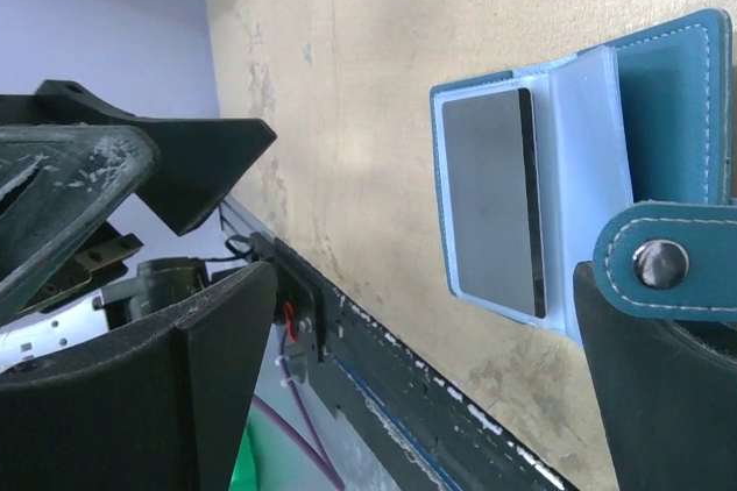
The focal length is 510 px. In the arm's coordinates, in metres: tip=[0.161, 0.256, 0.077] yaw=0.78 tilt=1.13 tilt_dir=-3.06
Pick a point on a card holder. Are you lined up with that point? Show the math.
Card holder: pixel (697, 253)
Spot straight below the gripper: (580, 235)
Error right in the image ~ 0.076 m
Error up in the image ~ 0.027 m, ignoring height (the point only appears below the landing spot because of the viewpoint)
Image right, in the arm's axes = (cos(yaw), sin(yaw)) = (cos(0.78), sin(0.78)) = (0.711, 0.703)
Image up, in the arm's axes = (-sin(yaw), cos(yaw)) = (-0.703, 0.711)
Move = error right * image right + error up * image up = 0.076 * (0.711, 0.703) + 0.027 * (-0.703, 0.711) = (0.035, 0.073) m
Goal = tip + move = (0.161, 0.256) + (0.035, 0.073) = (0.196, 0.329) m
Length of the move = sqrt(0.035**2 + 0.073**2) = 0.081 m
Lined up (within 0.02 m)? 0.081 >= 0.02, so no
